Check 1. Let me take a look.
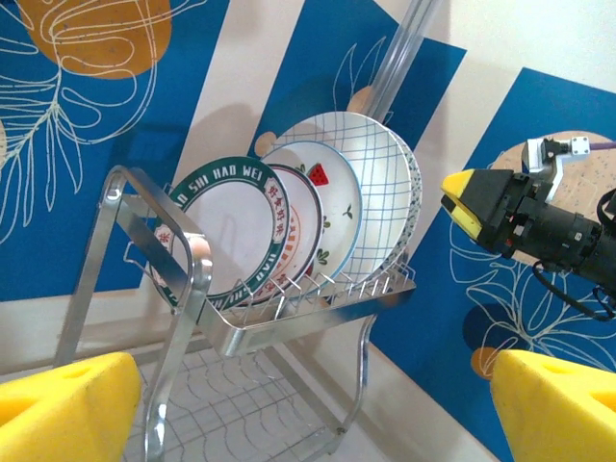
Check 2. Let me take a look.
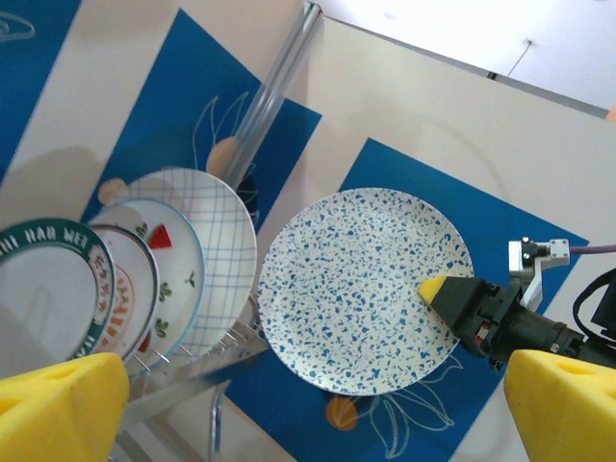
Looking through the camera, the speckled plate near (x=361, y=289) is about 17.4 inches away.
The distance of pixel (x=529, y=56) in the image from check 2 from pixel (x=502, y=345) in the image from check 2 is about 94.9 inches.
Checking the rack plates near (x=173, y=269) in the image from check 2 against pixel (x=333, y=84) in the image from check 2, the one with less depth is the rack plates near (x=173, y=269) in the image from check 2.
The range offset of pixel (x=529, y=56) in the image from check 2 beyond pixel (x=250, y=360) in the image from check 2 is 65.0 inches.
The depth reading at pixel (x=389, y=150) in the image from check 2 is 28.6 inches.
